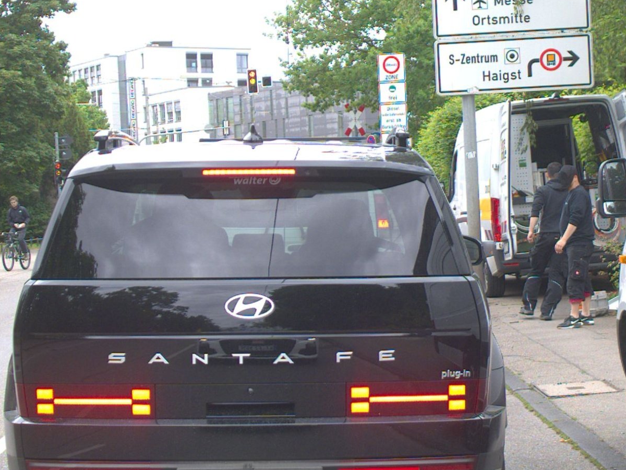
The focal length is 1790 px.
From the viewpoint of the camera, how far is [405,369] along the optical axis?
608cm

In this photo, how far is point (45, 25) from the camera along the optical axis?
5962 cm

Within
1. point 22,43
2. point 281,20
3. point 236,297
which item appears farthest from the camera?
point 281,20

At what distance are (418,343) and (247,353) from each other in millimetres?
575

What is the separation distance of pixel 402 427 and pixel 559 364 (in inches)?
374

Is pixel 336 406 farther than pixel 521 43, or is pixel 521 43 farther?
pixel 521 43

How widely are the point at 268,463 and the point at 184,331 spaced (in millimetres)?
516

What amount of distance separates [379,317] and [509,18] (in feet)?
56.6

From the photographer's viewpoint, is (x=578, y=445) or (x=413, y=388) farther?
(x=578, y=445)

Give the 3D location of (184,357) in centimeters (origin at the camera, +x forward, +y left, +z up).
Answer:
(604, 43, -41)

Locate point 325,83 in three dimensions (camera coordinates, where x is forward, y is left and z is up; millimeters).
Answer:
(63671, -453, 5357)

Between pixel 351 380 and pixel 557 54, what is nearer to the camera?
pixel 351 380

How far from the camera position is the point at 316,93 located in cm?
6502

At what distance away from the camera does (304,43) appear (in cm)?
6335

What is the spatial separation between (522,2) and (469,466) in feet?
56.7

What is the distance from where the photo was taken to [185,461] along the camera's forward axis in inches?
237

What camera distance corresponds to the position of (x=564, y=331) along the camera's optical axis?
735 inches

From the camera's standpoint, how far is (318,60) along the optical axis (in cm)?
6748

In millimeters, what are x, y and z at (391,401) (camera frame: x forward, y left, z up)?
(6151, -271, -567)

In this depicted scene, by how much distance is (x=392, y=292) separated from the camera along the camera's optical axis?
5992 millimetres

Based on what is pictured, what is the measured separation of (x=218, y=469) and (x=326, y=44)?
56.6 m

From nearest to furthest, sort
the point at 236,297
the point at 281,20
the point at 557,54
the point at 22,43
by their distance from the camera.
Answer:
1. the point at 236,297
2. the point at 557,54
3. the point at 22,43
4. the point at 281,20

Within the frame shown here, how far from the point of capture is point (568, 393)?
43.2 ft
